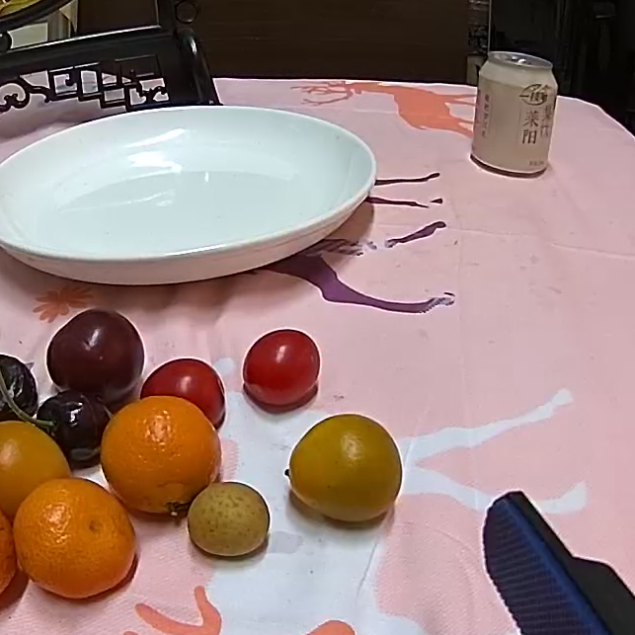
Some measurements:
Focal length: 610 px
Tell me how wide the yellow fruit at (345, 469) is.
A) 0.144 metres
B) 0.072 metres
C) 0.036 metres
C)
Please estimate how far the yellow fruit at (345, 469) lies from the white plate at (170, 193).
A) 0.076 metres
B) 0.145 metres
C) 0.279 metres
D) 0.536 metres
C)
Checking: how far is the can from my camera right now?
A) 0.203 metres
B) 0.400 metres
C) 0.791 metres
B)
